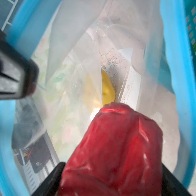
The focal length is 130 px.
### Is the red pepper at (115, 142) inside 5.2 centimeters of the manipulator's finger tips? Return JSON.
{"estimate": true}

